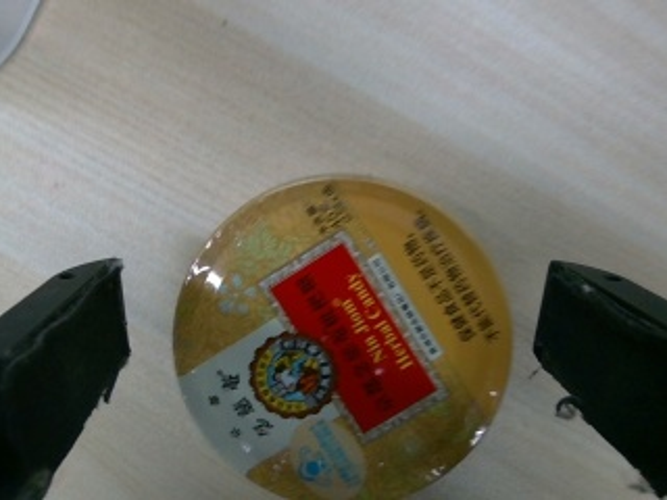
I need to know which is nearer the camera, point (180, 311) or point (274, 161).

point (180, 311)

Can you tell how far point (565, 105) is from the camera?

~11.7 centimetres

Point (380, 53) closer than 8.1 centimetres to the lens? (Y/N)

N

Point (657, 271) from point (274, 161), distance?

~10.1 centimetres

How far from the camera would you say point (570, 467) is?

~12.4 centimetres

Estimate the camera's range to point (155, 194).

~11.3 centimetres

